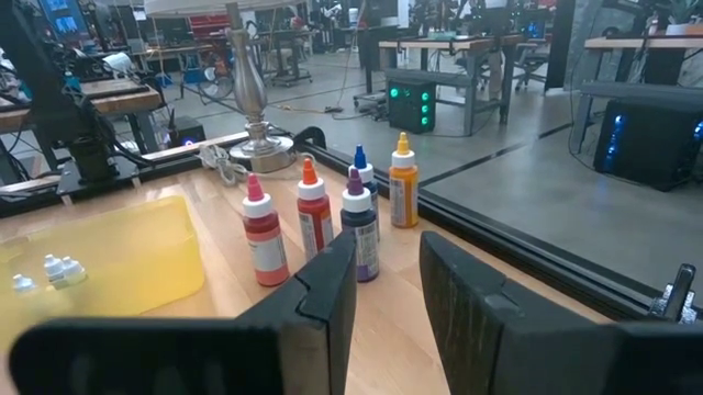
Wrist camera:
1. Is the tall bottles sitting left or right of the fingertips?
It's left for the tall bottles.
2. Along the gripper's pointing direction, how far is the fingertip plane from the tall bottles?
Approximately 243 millimeters.
